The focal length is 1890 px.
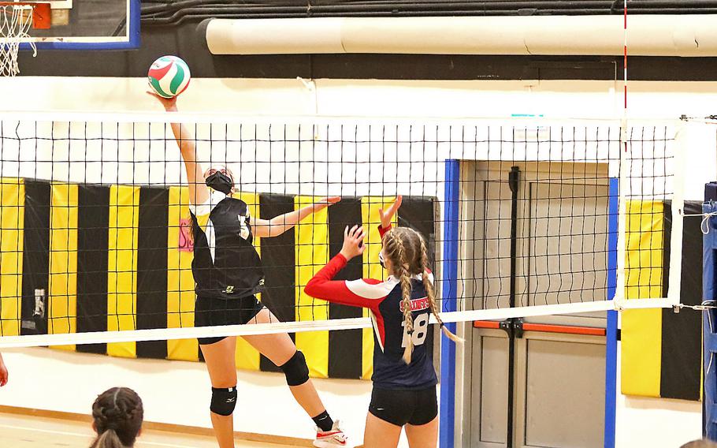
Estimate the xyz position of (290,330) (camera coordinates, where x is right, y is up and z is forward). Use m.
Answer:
(-0.37, -0.58, 10.26)

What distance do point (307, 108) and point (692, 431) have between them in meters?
3.61

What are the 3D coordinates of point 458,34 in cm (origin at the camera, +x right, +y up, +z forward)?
(66, 125, 1248)

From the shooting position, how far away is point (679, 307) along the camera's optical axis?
10.3 meters

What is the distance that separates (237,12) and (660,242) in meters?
3.60

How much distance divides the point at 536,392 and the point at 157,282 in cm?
304

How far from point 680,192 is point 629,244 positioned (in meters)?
2.23

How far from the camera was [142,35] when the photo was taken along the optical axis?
1430cm

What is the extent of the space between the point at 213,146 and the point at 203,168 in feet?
0.76

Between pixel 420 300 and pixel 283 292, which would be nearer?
pixel 420 300

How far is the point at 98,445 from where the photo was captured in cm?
631

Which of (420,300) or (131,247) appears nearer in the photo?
(420,300)

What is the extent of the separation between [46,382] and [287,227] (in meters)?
4.34

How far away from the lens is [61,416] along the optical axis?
50.2 ft

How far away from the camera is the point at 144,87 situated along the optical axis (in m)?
14.3

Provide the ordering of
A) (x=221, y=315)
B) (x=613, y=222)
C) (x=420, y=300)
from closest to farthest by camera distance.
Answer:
(x=420, y=300) → (x=221, y=315) → (x=613, y=222)

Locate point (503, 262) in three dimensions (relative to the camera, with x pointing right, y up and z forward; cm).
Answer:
(105, -28, 1376)

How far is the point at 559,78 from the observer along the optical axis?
12.6m

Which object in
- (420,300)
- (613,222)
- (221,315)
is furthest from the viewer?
(613,222)

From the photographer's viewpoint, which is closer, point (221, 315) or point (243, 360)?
point (221, 315)

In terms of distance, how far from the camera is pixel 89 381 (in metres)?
15.2

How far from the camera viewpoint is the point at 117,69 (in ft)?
47.7

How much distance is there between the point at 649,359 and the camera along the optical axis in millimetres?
12461
